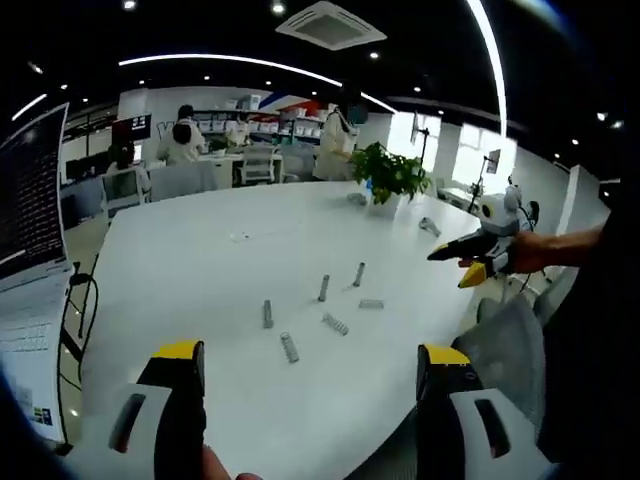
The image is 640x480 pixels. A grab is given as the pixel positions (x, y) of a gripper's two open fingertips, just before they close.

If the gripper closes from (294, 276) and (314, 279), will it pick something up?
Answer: No

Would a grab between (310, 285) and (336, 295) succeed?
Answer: Yes

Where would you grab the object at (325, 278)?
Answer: [[313, 287], [334, 290]]

